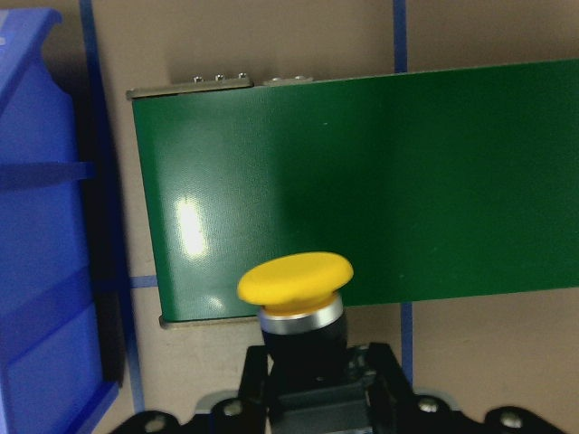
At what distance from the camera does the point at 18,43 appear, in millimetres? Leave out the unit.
256
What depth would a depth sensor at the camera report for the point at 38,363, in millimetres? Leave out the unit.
269
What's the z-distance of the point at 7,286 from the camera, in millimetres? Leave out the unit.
239
